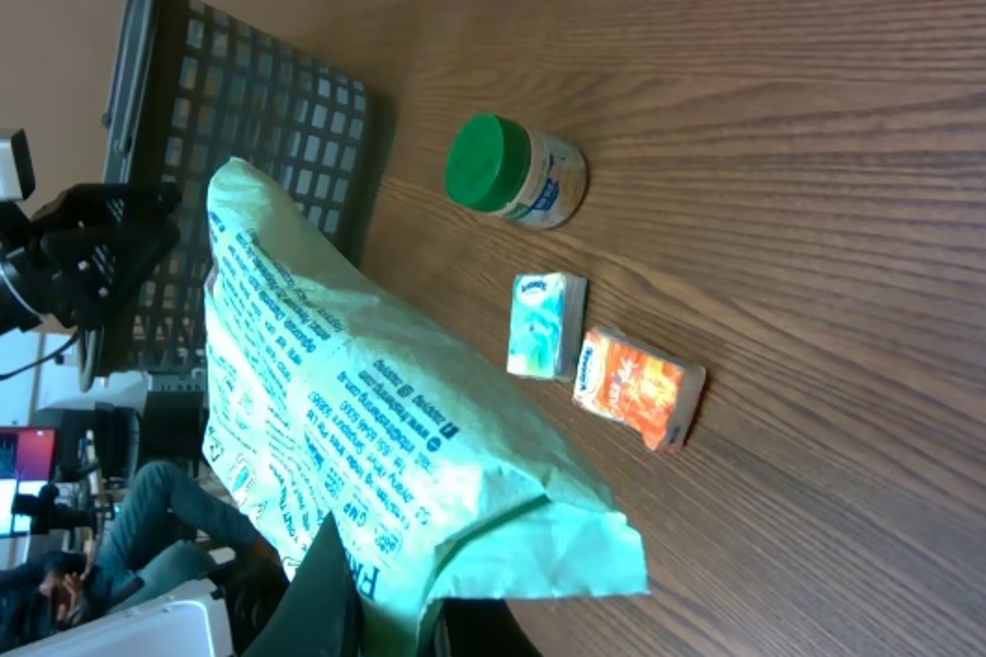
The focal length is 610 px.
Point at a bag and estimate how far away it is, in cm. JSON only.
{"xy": [374, 429], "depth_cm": 7.8}
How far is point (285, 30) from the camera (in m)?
1.094
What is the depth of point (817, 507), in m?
0.291
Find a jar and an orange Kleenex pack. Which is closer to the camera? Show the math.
Jar: pixel (515, 167), depth ≈ 39.9 cm
Orange Kleenex pack: pixel (637, 386), depth ≈ 34.9 cm
Compare the depths: 34.9 < 39.9
Closer: orange Kleenex pack
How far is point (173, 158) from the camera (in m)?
0.566
